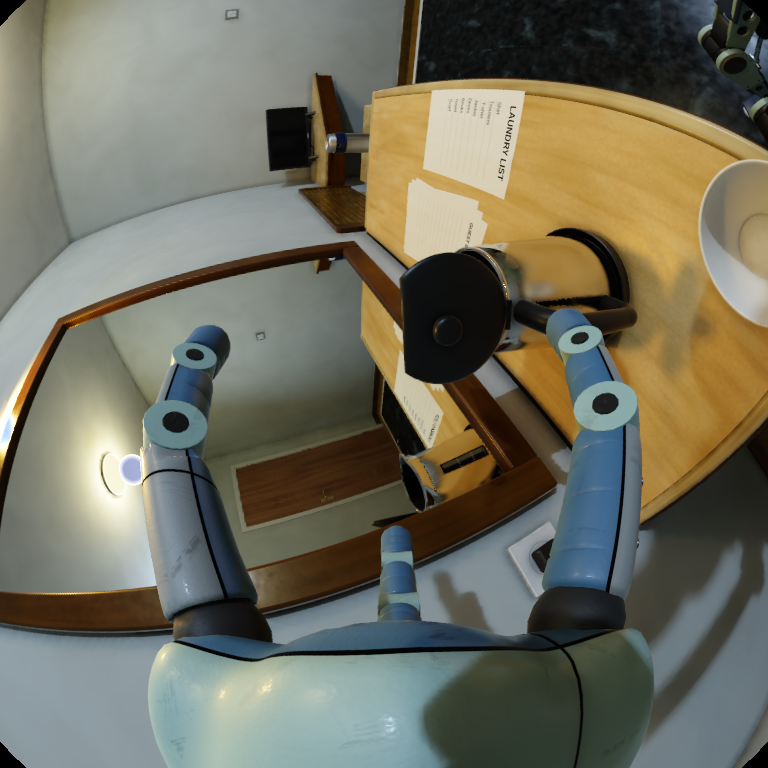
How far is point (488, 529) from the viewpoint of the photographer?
387 millimetres

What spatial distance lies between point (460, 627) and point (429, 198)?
805 mm

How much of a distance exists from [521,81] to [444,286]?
45.8 centimetres

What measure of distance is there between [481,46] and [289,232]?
147.9cm

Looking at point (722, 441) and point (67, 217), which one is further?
point (67, 217)

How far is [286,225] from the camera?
115.2 centimetres

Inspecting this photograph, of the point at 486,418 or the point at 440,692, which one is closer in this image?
the point at 440,692

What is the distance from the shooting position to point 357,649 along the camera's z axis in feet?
0.073

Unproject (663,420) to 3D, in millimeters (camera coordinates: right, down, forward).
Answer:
(370, 48, 302)

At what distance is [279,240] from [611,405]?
1.182 meters

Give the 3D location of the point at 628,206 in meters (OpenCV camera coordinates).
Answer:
(0.309, -0.225, 0.271)

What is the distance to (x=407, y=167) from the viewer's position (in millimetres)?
709

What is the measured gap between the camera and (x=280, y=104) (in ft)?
4.708

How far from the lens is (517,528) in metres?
0.388

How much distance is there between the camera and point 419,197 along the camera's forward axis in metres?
0.707

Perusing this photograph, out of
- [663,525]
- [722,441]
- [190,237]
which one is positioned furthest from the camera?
[190,237]

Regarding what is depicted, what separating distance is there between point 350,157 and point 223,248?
1538mm

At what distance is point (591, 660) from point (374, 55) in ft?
8.777

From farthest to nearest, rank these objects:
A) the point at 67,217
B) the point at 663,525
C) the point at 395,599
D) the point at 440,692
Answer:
1. the point at 67,217
2. the point at 663,525
3. the point at 395,599
4. the point at 440,692

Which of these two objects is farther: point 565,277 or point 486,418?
point 486,418

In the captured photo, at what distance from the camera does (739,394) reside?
191 millimetres

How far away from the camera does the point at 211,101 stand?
122.2 cm

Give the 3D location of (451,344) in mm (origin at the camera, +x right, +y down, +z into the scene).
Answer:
(53, -31, 243)
